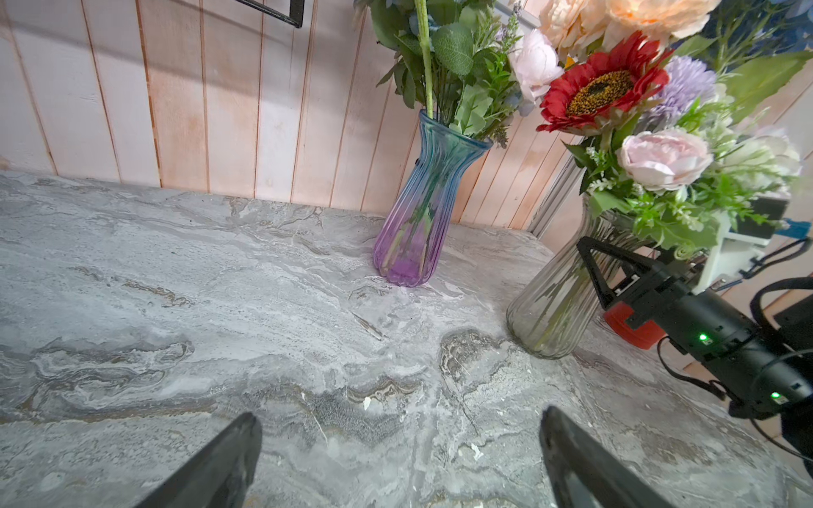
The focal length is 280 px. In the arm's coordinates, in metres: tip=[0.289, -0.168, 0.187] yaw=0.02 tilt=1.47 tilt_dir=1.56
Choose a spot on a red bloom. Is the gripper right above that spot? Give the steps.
Red bloom: pixel (602, 85)
Where the gripper would land: below the image
Error right in the image ≈ 0.136 m
Error up in the image ≈ 0.218 m
Image right, in the arm's axes = (cos(yaw), sin(yaw)) = (cos(0.02), sin(0.02)) = (1.000, 0.020)
Image up, in the arm's axes = (-sin(yaw), cos(yaw)) = (-0.020, 1.000)
Move = error right × image right + error up × image up = 0.136 × (1.000, 0.020) + 0.218 × (-0.020, 1.000) = (0.132, 0.221) m
New position = tip + move = (0.289, -0.168) + (0.132, 0.221) = (0.421, 0.053) m
Length of the move = √(0.132² + 0.221²) = 0.257 m
Lined up (within 0.02 m)? 0.257 ≥ 0.02, so no
